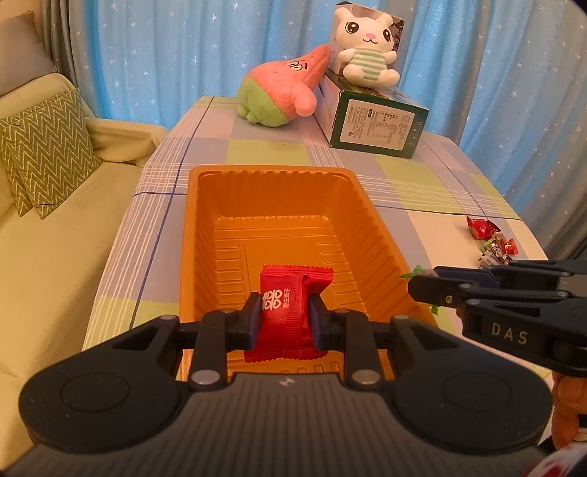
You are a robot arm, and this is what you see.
> Give me the range from the camera to the tabletop near [257, 150]. Use a full sentence.
Along the camera's viewing axis, the tabletop near [257, 150] is 487 millimeters out.
> does the spot at pixel [170, 194] sit closer to the lens than the pale green sofa near [55, 257] does
yes
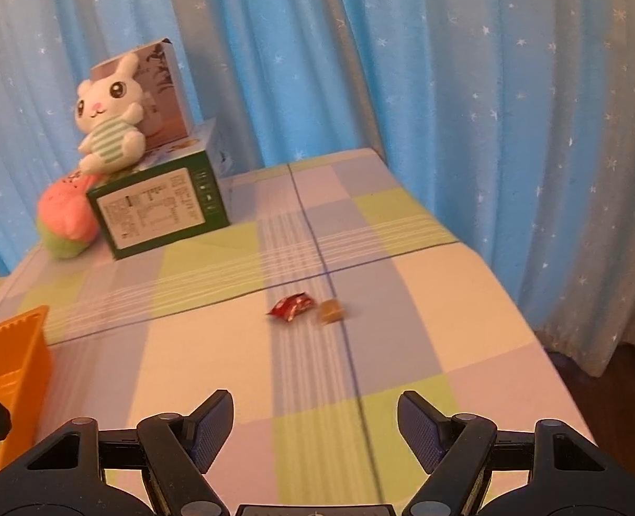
> Give me the range from the camera to the checked tablecloth near [421, 309]. Use a full sentence.
Along the camera's viewing axis, the checked tablecloth near [421, 309] is 380 millimeters out.
> does the spot at pixel [389, 440] sit closer to the lens than the spot at pixel [216, 435] does
no
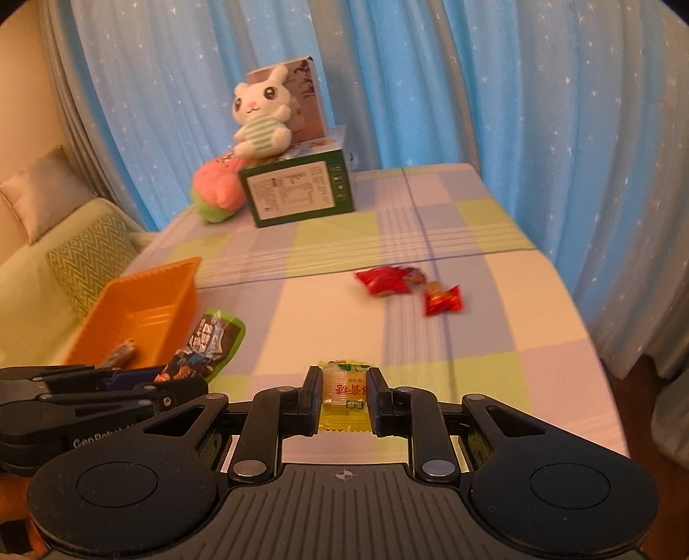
> Give me the range from the camera to the spot at pixel [135, 130]. Use a full sentence.
Along the camera's viewing axis, the spot at pixel [135, 130] is 1033 millimeters out.
> does the table near [430, 206] sit closer to the lens than the small yellow candy packet near [344, 394] does
no
